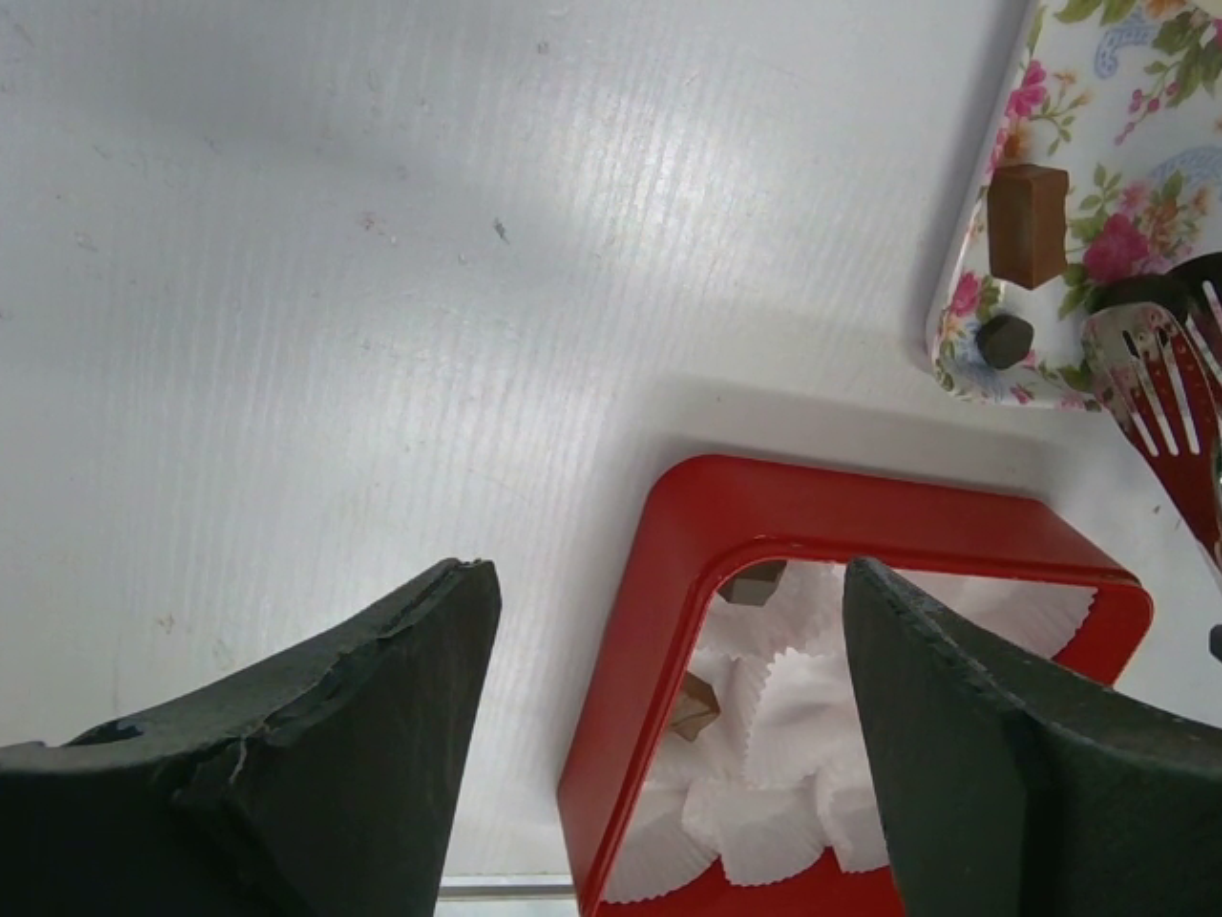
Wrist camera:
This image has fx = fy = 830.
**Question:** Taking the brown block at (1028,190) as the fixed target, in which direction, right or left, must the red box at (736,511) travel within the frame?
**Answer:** right

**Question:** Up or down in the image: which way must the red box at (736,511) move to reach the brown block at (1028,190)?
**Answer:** up

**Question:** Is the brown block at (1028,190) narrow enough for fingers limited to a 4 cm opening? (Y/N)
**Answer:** Y

